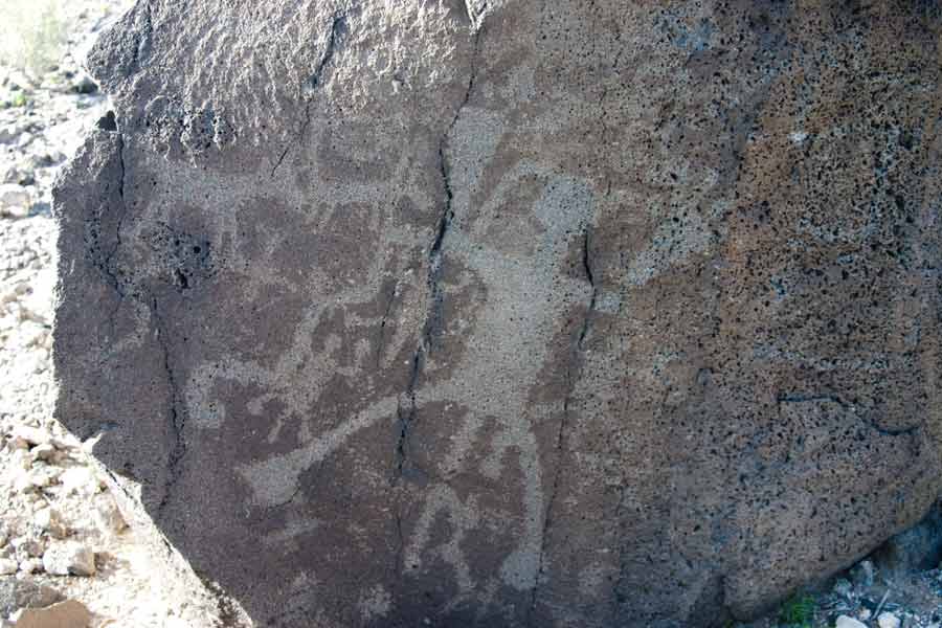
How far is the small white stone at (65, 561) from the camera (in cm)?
244.1
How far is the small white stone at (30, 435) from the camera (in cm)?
282.6
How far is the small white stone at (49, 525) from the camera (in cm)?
256.1
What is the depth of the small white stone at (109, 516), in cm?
261.1
